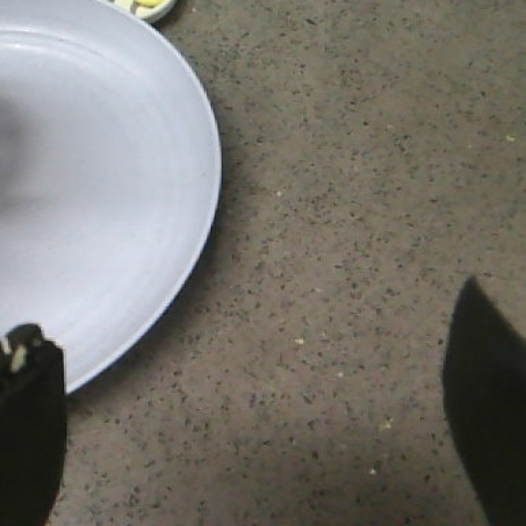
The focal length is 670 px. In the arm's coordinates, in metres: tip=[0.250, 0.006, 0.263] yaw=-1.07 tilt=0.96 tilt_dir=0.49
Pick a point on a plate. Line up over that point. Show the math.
Plate: pixel (69, 226)
Where the gripper would land: (246, 513)
Gap right in the image ≈ -0.076 m
Gap up in the image ≈ 0.113 m
Image right, in the arm's axes = (cos(yaw), sin(yaw)) = (cos(-1.07), sin(-1.07)) = (0.480, -0.877)
Image up, in the arm's axes = (-sin(yaw), cos(yaw)) = (0.877, 0.480)
Move = gap right · image right + gap up · image up = -0.076 · (0.480, -0.877) + 0.113 · (0.877, 0.480) = (0.063, 0.121) m
Goal = tip + move = (0.250, 0.006) + (0.063, 0.121) = (0.313, 0.127) m
Distance to move = √(0.063² + 0.121²) = 0.136 m
Lined up before the move (within 0.02 m)? 0.136 ≥ 0.02, so no
